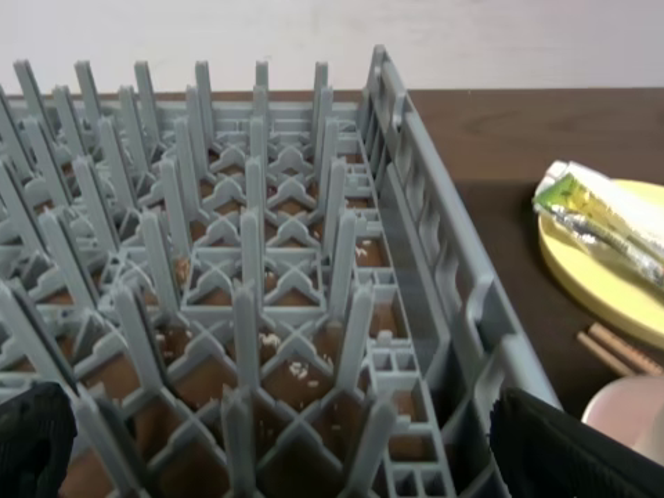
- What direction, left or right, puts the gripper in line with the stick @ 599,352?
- Right, judging by the image.
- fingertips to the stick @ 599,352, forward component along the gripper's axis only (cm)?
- Approximately 15.0 cm.
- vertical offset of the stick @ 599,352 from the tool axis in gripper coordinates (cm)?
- It's 10.6 cm down.
